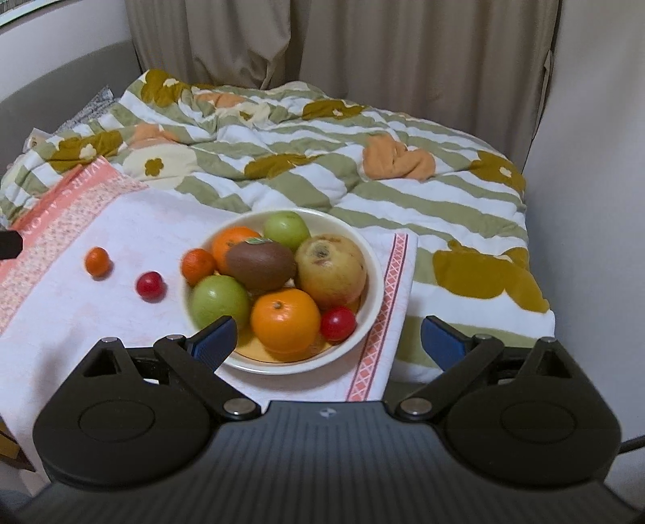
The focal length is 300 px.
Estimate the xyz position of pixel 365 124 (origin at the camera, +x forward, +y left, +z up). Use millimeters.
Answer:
(999, -141, 437)

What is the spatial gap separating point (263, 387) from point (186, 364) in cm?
18.8

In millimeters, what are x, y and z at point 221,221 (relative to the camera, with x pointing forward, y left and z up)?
(390, 141, 35)

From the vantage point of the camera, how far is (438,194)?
748 mm

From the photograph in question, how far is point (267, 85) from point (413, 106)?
687mm

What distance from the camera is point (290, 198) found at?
0.655m

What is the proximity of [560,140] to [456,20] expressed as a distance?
2.030ft

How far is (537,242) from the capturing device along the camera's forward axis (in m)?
0.832

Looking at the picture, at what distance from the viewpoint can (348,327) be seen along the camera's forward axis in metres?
0.253

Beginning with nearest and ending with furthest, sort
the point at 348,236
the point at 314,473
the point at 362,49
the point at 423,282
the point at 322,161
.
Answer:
1. the point at 314,473
2. the point at 348,236
3. the point at 423,282
4. the point at 322,161
5. the point at 362,49

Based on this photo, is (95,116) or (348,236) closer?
(348,236)

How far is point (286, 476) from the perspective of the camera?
0.038m

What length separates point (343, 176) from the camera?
744 mm

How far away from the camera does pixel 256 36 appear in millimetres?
1063

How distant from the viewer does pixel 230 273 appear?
0.257m

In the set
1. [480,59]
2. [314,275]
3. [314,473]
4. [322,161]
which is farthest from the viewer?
[480,59]

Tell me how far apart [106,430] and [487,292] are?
48.6cm

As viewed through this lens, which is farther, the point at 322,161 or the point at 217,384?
the point at 322,161

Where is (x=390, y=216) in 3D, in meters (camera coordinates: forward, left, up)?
(0.696, -0.150, 0.075)

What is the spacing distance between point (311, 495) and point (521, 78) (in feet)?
4.588

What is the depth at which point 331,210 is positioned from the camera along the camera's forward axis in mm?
707

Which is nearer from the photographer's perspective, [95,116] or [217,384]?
[217,384]

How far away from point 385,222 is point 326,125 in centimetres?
51.9
